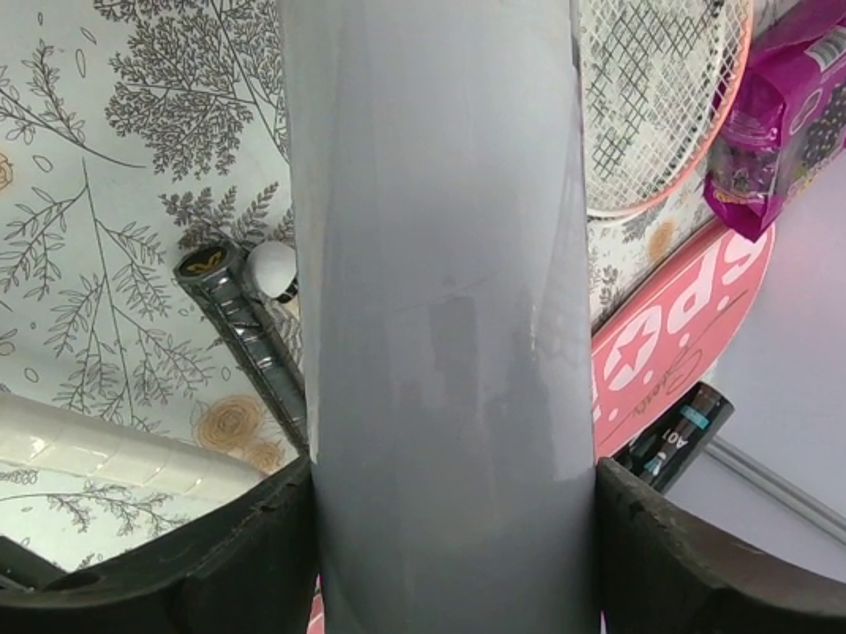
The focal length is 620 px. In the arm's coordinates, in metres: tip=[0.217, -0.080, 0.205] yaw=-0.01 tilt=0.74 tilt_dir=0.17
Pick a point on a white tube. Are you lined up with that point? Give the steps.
White tube: at (3, 427)
Going straight down, the gripper lands at: (147, 191)
Gap right in the picture ≈ -0.087 m
Gap up in the picture ≈ -0.049 m
Picture right, in the arm's axes = (cos(yaw), sin(yaw)) = (cos(-0.01), sin(-0.01)) = (1.000, -0.010)
Picture up, in the arm's axes = (-sin(yaw), cos(yaw)) = (0.010, 1.000)
Move = gap right × picture right + gap up × picture up = -0.087 × (1.000, -0.010) + (-0.049) × (0.010, 1.000) = (-0.087, -0.048) m
New position = tip + move = (0.217, -0.080) + (-0.087, -0.048) = (0.130, -0.128) m
Distance to move = √((-0.087)² + (-0.048)²) = 0.099 m
Lined up (within 0.02 m)? 0.099 ≥ 0.02, so no
